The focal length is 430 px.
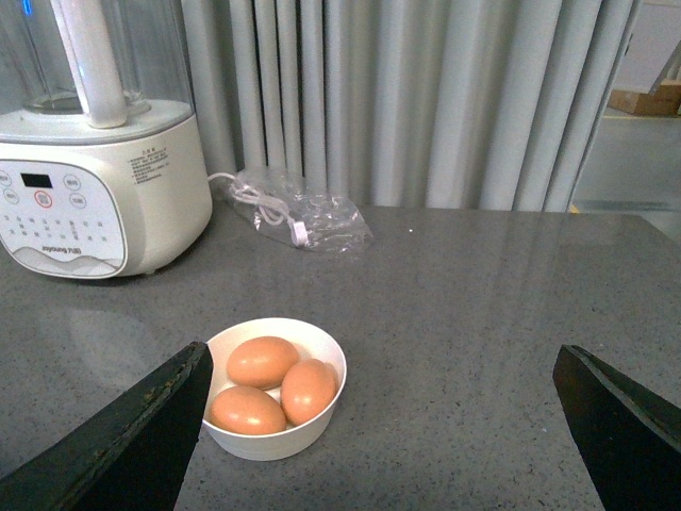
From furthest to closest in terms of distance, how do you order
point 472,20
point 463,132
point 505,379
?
1. point 463,132
2. point 472,20
3. point 505,379

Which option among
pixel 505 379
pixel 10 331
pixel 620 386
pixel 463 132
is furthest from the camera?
pixel 463 132

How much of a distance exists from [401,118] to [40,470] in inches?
24.75

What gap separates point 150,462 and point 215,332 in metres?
0.36

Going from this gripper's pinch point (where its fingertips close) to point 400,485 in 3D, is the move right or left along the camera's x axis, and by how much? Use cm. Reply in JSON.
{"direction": "right", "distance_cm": 3.3}

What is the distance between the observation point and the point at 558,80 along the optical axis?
58.0 cm

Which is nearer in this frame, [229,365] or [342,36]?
[229,365]

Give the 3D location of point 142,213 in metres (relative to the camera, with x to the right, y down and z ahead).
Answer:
(-0.210, -0.050, 0.445)

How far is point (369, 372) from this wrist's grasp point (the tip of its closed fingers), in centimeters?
28.5

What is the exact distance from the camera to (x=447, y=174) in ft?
2.20

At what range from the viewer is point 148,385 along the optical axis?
0.08 meters

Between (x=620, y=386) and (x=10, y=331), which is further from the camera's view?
(x=10, y=331)

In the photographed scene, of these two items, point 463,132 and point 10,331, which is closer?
point 10,331

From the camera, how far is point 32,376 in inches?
14.50

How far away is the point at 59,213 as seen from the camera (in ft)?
1.39

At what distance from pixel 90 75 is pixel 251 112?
251mm

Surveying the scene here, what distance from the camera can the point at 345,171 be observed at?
67.2 centimetres

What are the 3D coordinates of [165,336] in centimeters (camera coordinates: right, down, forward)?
(-17.2, 7.5, 41.3)

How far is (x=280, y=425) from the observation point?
29.0 cm

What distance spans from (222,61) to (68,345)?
42.9 centimetres

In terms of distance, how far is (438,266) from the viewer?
53.4 centimetres

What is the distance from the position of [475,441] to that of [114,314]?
0.37 metres

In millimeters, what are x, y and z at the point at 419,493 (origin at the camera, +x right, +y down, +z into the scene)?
(53, 156, 281)

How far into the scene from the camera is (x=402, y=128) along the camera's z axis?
637 mm

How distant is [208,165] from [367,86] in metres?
0.28

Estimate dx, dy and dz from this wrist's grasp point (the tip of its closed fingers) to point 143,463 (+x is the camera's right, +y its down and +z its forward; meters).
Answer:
(-0.043, 0.014, -0.026)

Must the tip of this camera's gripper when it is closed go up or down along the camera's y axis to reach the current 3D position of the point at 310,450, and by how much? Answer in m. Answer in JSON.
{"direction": "down", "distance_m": 0.116}
